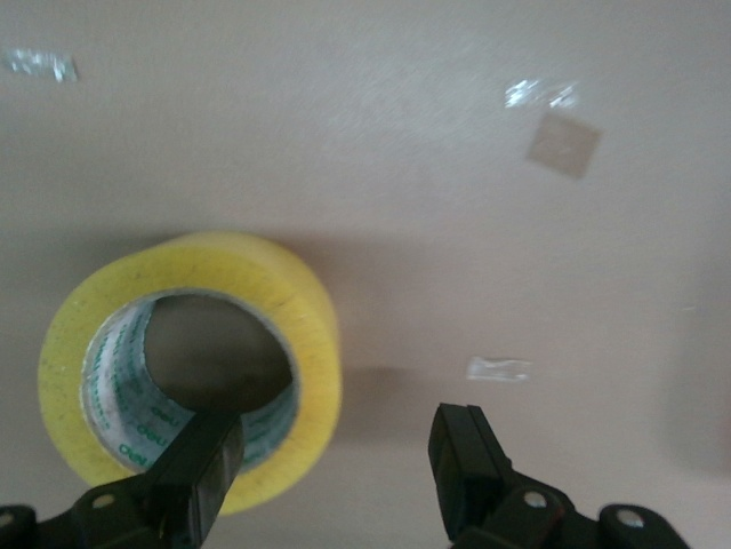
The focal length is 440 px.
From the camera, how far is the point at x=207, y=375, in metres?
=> 0.213
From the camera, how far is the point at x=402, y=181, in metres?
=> 0.201
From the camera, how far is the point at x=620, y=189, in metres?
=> 0.209
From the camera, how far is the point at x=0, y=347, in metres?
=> 0.203
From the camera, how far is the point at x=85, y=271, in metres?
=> 0.199
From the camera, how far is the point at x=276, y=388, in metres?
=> 0.217
